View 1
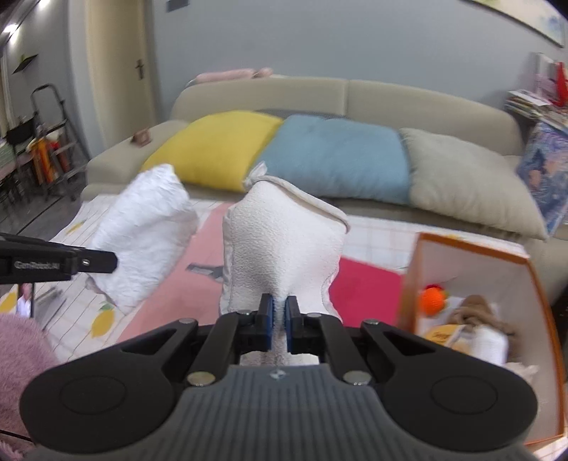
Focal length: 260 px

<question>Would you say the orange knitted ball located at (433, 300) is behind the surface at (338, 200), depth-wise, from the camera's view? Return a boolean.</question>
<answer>False</answer>
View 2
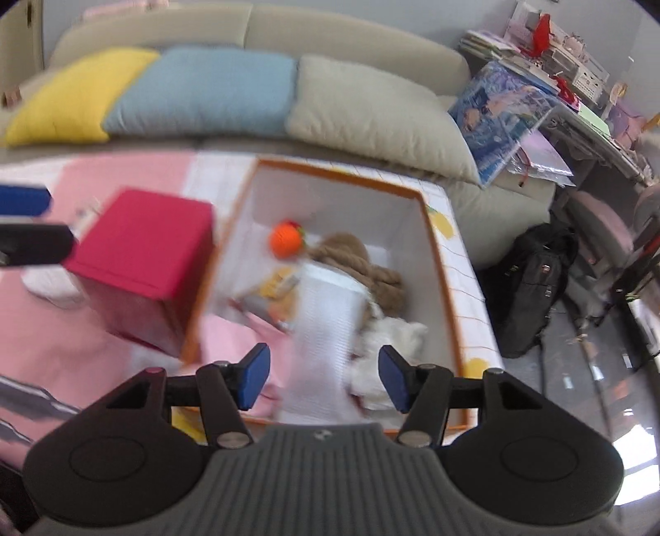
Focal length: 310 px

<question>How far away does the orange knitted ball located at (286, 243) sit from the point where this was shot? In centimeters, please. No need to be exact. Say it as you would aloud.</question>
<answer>Thirty-eight centimetres</answer>
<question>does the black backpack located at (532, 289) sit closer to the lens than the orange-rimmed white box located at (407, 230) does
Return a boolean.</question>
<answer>False</answer>
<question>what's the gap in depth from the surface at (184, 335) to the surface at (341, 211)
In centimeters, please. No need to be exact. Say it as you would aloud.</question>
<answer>Thirteen centimetres</answer>
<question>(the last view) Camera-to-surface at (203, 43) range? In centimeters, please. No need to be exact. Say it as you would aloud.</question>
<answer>Eighty-four centimetres</answer>
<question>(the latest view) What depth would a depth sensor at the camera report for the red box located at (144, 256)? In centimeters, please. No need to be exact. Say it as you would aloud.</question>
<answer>Twenty-three centimetres</answer>
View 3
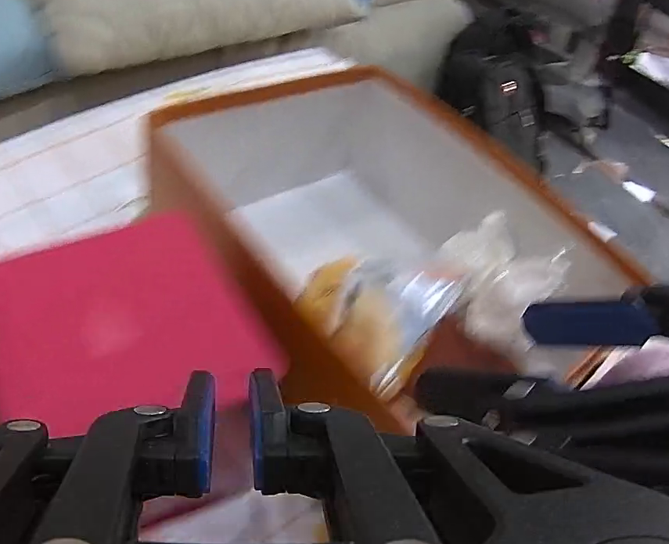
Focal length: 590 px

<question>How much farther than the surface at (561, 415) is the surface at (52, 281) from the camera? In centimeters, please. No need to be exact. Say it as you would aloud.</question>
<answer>Twelve centimetres</answer>
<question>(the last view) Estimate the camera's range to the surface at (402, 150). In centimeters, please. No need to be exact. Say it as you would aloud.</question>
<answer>Forty-eight centimetres</answer>
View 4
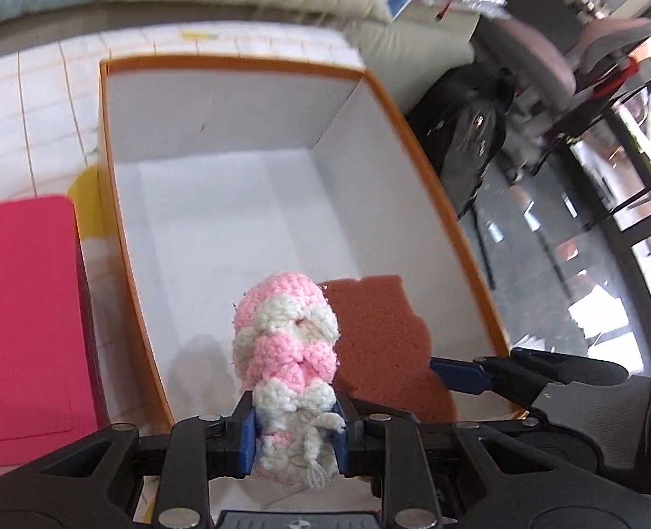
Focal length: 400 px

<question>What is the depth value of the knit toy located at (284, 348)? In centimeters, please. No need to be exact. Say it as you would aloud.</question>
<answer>Thirteen centimetres</answer>
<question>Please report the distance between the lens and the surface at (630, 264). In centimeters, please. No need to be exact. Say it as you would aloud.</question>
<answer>One hundred fifty-four centimetres</answer>
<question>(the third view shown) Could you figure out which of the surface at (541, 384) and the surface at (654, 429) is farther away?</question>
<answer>The surface at (541, 384)</answer>
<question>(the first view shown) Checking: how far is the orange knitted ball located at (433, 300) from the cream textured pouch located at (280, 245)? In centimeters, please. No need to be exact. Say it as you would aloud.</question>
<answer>Thirty-two centimetres</answer>
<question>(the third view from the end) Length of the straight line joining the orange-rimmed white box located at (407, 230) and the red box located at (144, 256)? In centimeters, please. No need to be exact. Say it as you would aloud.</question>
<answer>Thirty-one centimetres</answer>
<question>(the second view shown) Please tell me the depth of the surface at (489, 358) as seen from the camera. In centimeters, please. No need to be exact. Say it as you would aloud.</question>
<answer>Thirty-eight centimetres</answer>
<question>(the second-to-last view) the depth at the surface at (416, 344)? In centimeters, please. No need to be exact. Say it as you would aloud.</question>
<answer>Thirty-one centimetres</answer>
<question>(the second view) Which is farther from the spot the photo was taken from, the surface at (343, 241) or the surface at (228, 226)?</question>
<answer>The surface at (343, 241)</answer>
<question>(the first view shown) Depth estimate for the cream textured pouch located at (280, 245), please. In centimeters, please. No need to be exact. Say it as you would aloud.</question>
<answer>Fourteen centimetres</answer>
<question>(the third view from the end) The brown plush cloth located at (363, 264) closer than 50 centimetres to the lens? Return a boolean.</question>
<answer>True</answer>
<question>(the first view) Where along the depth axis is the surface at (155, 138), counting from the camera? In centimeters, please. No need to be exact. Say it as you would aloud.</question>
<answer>One hundred seven centimetres</answer>
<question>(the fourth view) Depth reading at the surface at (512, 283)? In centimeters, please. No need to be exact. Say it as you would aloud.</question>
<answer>One hundred sixteen centimetres</answer>
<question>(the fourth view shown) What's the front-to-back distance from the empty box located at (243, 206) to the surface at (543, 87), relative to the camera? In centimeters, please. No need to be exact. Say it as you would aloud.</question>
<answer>Eighty centimetres</answer>
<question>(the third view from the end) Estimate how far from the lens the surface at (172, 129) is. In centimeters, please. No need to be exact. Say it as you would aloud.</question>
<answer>Fifty-three centimetres</answer>
